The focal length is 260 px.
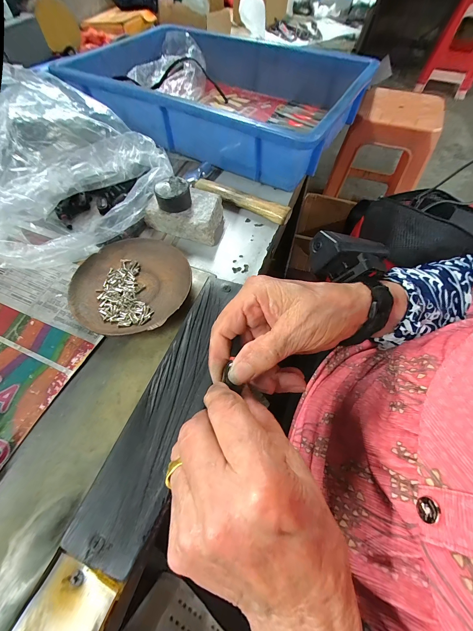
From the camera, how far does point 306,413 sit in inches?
10.71

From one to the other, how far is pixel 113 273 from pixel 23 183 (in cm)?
14.2

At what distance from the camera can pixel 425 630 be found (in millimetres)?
122

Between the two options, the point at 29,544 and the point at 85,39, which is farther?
the point at 85,39

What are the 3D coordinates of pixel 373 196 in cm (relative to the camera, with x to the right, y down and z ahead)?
(77.3, -67.3, 144.4)

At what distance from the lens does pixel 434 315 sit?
0.234 meters

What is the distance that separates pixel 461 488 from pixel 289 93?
0.654 m

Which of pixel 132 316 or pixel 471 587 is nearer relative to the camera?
pixel 471 587

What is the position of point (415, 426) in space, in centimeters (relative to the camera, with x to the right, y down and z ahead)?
(11.9, 7.3, 17.0)

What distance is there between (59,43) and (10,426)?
67.8 cm

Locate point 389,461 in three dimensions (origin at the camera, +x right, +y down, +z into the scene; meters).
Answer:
(0.101, 0.096, 0.169)

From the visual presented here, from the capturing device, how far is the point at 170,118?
0.347 m

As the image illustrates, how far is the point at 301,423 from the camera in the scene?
0.276 metres

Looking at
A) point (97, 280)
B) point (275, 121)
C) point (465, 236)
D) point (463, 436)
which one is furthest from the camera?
point (275, 121)

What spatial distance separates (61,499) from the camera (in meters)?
0.173

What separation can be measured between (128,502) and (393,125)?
45.91 inches

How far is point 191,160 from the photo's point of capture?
397mm

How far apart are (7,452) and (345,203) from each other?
1.154m

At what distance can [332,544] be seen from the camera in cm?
11.5

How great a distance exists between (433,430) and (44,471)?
10.39 inches

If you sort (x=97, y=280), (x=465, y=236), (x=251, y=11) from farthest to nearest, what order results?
(x=251, y=11)
(x=465, y=236)
(x=97, y=280)

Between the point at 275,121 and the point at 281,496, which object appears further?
the point at 275,121

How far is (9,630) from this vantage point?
0.462ft
